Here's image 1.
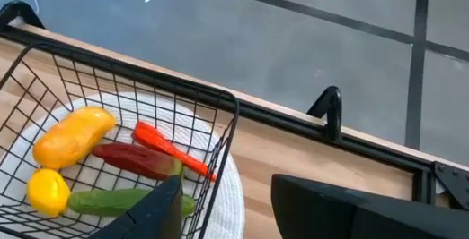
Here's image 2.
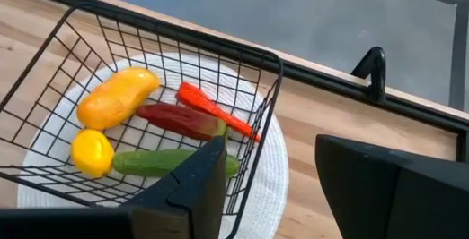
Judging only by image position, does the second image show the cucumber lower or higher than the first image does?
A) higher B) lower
A) higher

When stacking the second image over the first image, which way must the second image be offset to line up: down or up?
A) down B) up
A) down

